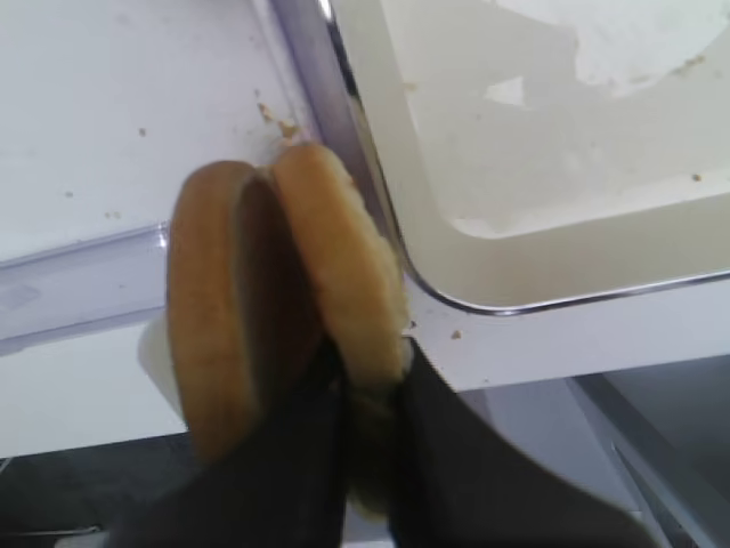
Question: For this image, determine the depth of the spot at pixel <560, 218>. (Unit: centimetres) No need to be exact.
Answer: 17

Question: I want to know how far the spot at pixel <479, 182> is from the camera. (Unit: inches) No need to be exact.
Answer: 6

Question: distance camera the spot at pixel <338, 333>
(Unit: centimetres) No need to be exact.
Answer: 10

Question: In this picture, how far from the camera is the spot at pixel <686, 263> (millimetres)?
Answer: 152

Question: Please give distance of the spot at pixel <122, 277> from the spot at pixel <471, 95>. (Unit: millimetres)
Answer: 131

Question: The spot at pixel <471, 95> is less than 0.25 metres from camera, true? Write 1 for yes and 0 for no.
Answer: 1

